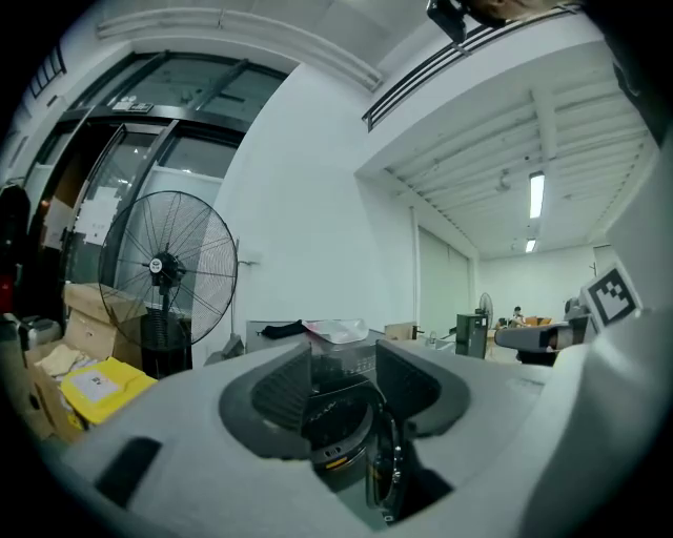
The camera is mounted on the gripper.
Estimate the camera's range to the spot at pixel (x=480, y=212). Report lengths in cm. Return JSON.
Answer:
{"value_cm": 231.2}
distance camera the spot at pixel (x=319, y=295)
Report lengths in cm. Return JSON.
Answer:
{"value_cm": 126.1}
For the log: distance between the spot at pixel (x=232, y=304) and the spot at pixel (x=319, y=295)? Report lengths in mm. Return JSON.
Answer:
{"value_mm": 636}
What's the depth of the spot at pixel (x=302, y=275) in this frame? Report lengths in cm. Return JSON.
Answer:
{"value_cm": 120.4}
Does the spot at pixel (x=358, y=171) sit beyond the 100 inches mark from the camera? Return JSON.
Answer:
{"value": false}
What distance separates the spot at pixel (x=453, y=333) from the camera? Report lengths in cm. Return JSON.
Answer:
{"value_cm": 302.5}
